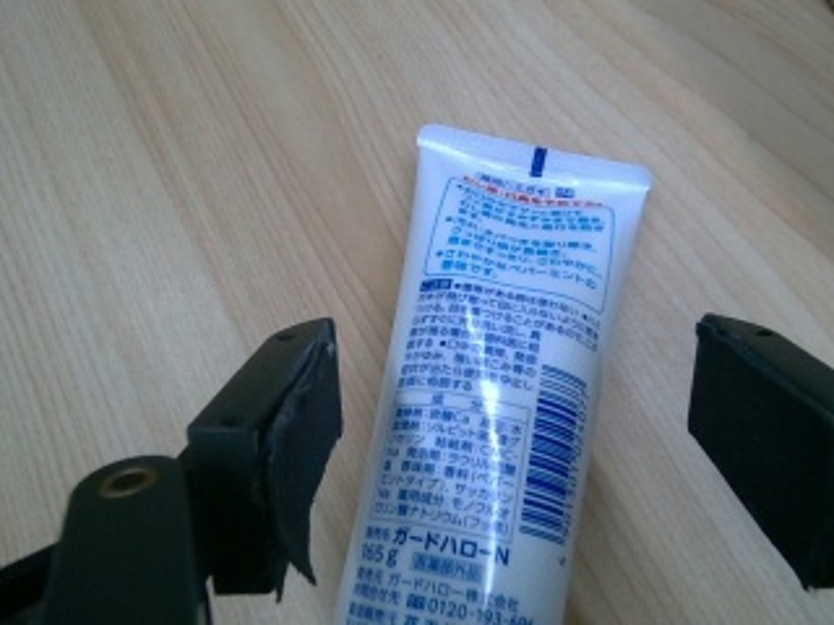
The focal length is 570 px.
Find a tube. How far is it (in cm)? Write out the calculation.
Location: (501, 324)
Edges: (387, 374), (593, 409)
Apparent span = √((593 − 387)² + (409 − 374)²) = 209 px
Real span ≈ 4.2 cm
Depth = focal length × real span / apparent span = 570 × 4.2 / 209 = 11.5 cm
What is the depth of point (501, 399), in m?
0.11
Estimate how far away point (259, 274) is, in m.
0.15
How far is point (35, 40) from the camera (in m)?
0.17
